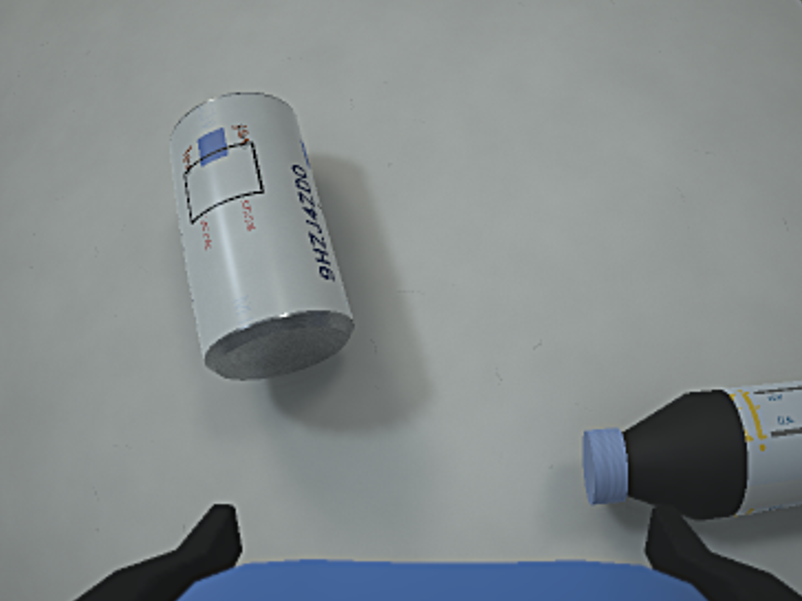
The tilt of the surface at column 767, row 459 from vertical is 79 degrees.
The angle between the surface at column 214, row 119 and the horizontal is 4 degrees.
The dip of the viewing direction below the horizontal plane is 70 degrees.
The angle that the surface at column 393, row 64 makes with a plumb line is 90 degrees.
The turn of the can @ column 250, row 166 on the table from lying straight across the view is 73 degrees.
